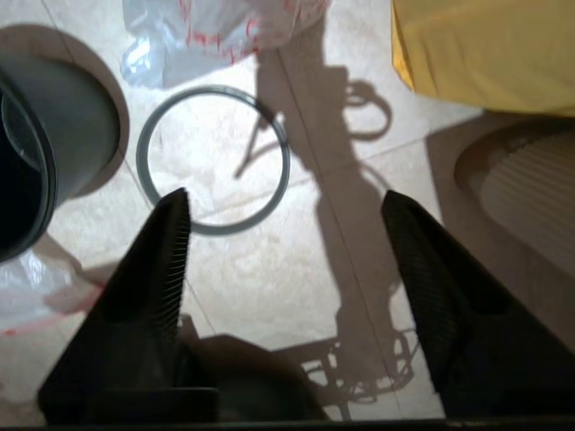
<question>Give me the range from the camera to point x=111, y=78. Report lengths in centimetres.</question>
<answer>60.1 centimeters.</answer>
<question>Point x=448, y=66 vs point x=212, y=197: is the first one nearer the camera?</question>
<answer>Yes.</answer>
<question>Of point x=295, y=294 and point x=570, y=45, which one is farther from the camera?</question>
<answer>Point x=295, y=294.</answer>
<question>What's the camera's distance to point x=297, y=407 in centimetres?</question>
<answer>73.8 centimeters.</answer>
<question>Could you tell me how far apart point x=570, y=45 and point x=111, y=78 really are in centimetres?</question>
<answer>58.4 centimeters.</answer>
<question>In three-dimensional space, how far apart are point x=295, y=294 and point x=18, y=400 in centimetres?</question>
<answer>69.4 centimeters.</answer>
